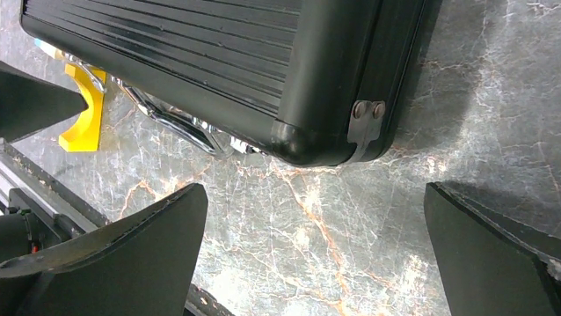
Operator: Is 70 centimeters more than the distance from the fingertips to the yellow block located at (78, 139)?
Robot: Yes
